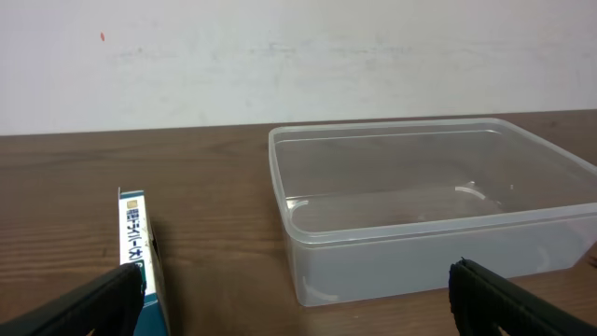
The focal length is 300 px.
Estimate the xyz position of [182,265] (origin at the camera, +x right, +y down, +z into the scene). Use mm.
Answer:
(-124, 101, 314)

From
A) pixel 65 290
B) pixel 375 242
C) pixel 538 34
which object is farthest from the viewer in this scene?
pixel 538 34

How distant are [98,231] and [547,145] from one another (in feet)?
1.722

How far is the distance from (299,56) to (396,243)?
414mm

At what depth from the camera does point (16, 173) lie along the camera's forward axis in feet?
1.460

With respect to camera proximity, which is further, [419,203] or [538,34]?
[538,34]

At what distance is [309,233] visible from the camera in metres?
0.225

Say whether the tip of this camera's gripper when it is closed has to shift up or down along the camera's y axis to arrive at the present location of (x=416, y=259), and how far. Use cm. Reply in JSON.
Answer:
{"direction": "down", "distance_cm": 4.4}

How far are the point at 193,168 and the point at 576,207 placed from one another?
0.464 meters

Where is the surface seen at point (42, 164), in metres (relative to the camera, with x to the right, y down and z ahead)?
(-0.404, -0.006, 0.467)

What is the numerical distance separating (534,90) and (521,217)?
0.568 meters

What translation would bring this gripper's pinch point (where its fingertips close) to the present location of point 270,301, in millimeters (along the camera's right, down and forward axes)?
(-28, 90, 188)

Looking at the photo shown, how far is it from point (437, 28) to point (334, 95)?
0.740 feet

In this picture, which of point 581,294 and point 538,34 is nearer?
point 581,294

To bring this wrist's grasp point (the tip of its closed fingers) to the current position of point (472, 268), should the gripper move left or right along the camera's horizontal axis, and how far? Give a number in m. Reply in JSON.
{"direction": "right", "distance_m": 0.049}

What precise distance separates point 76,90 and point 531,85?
91.2 cm

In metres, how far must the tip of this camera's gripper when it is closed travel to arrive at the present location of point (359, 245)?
0.146

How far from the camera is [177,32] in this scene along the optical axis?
50.0 cm

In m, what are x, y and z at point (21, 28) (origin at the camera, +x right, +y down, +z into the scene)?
(-0.441, -0.221, 0.474)

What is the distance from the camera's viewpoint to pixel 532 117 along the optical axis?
671 millimetres

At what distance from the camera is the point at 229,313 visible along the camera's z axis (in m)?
0.271

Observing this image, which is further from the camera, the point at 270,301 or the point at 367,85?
the point at 367,85

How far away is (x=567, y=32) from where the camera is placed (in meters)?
0.612

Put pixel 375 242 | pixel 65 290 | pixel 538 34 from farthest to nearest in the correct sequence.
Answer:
pixel 538 34 → pixel 65 290 → pixel 375 242

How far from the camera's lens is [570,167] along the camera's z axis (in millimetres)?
314

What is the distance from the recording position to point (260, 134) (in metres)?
0.581

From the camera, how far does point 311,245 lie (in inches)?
8.74
